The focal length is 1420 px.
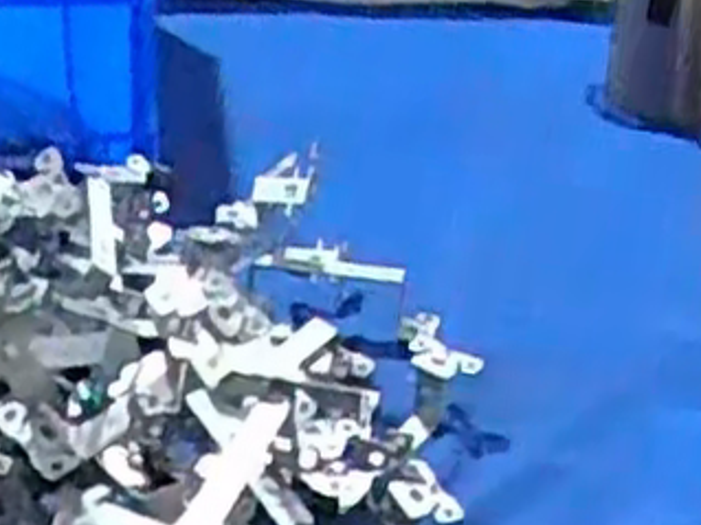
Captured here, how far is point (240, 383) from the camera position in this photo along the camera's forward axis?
1.796ft

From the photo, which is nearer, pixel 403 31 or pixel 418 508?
pixel 418 508

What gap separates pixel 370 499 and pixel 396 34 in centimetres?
58.7

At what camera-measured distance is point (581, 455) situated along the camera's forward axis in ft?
1.93

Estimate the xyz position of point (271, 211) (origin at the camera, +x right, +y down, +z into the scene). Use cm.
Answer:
(-3.5, -2.3, 63.9)

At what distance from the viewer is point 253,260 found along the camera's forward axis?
65.0 cm

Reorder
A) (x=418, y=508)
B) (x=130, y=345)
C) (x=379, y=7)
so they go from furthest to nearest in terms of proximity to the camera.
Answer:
(x=379, y=7) > (x=130, y=345) > (x=418, y=508)

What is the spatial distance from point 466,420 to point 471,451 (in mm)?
15

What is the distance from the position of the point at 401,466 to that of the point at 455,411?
70 mm

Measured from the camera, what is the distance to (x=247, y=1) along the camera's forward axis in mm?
1029

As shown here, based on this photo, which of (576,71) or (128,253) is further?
(576,71)

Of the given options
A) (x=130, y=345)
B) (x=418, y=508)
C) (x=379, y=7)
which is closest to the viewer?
(x=418, y=508)

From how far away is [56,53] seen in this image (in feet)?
2.38

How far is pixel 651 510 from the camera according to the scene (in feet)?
1.84

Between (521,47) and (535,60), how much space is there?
0.095 ft

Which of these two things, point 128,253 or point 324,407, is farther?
point 128,253

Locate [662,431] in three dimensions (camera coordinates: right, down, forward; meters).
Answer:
(0.134, 0.073, 0.607)

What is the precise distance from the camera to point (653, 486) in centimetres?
57.3

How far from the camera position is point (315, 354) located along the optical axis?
59.5cm

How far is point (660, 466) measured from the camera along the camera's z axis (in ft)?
1.92

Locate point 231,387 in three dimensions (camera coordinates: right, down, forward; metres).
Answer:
(-0.045, 0.047, 0.544)

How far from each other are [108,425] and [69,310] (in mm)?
50

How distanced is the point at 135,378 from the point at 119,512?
9.2 cm
